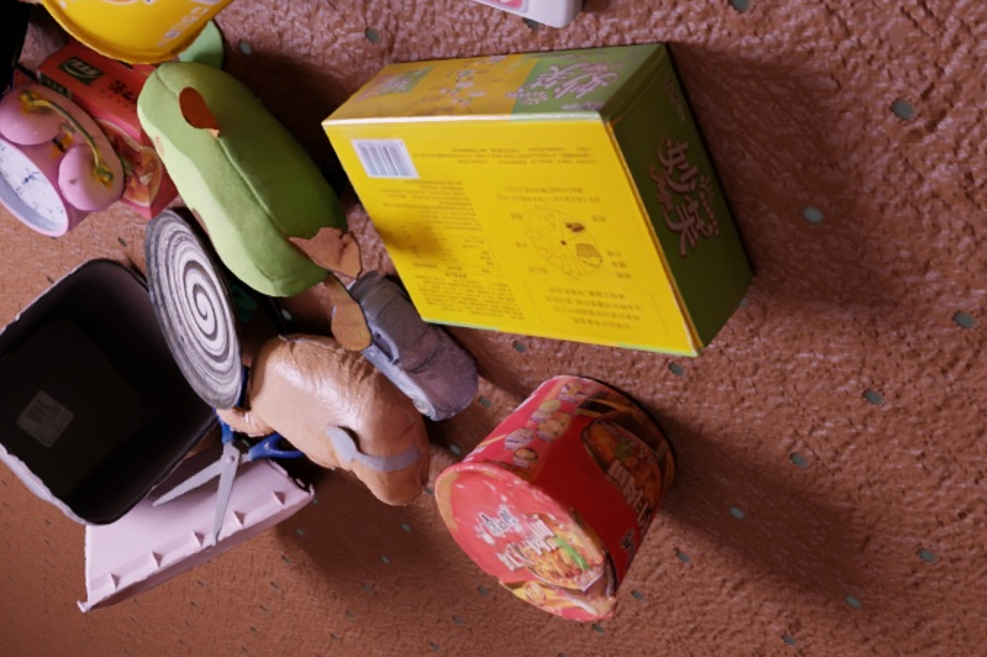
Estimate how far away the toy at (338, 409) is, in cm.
108.8
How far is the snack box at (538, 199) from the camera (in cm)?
76.2
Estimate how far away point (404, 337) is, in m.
0.94
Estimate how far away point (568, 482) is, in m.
0.84
